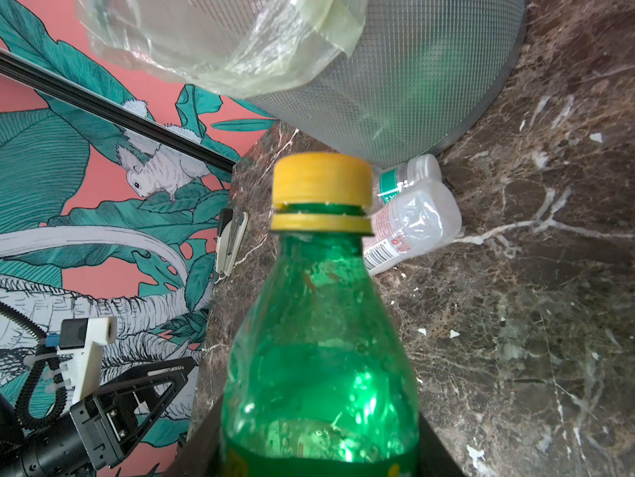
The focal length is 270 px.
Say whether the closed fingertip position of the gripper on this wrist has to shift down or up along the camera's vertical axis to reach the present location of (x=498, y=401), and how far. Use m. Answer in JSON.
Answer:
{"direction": "down", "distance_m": 0.057}

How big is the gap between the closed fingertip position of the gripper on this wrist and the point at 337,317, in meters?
0.046

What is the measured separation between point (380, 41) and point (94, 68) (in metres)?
0.726

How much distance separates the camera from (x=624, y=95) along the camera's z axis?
0.185 meters

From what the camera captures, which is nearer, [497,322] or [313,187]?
[313,187]

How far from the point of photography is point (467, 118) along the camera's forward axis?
25.4 cm

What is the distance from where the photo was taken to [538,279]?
19.4 cm

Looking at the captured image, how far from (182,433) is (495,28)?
0.896 meters

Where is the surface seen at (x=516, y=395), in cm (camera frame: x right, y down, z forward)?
(13.9, 10.2, 18.5)

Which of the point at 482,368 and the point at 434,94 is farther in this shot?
the point at 434,94

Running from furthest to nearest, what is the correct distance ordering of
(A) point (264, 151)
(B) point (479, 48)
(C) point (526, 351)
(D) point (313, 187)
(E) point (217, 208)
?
(E) point (217, 208)
(A) point (264, 151)
(B) point (479, 48)
(C) point (526, 351)
(D) point (313, 187)

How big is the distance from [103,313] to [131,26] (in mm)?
663

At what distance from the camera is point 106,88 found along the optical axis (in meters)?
0.649

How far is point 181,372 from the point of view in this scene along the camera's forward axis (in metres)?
0.297

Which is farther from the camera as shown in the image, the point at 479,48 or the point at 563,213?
the point at 479,48

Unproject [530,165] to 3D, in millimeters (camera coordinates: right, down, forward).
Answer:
(168, -54, 217)

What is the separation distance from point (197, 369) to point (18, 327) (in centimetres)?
37.1

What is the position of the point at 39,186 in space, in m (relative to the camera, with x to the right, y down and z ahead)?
(-0.617, -0.108, 0.581)

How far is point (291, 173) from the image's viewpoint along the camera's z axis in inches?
2.82

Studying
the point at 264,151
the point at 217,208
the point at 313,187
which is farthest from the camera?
the point at 217,208

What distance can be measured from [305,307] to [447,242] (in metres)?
0.189

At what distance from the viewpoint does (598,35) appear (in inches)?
8.10

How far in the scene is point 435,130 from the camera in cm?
25.6

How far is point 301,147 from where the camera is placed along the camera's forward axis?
1.712 feet

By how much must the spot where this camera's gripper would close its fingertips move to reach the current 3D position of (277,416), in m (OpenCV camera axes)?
(-0.005, -0.018, -0.037)

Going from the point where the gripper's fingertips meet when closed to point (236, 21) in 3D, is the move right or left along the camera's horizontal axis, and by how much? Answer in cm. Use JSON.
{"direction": "left", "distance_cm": 4.3}
